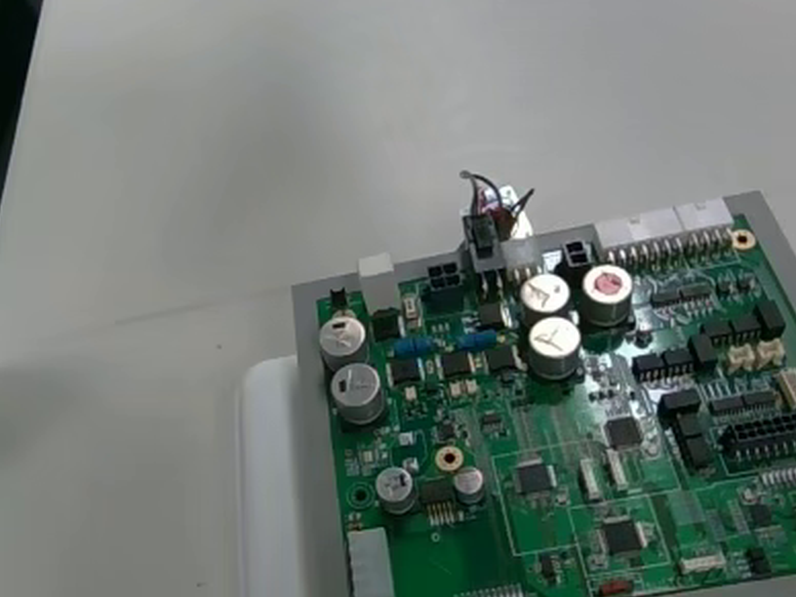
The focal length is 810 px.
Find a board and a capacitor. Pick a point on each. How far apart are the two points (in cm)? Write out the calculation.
Board: at (581, 528), depth ≈ 26.2 cm
Capacitor: at (550, 347), depth ≈ 28.1 cm
Offset across the image ≈ 6.0 cm
Depth offset = 28.1 - 26.2 = 1.9 cm
Straight-line distance = sqrt(offset across the image^2 + depth offset^2) = sqrt(6.0^2 + 1.9^2) = 6.3 cm
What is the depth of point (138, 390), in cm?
50.1
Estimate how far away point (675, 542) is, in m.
0.253
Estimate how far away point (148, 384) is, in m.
0.502
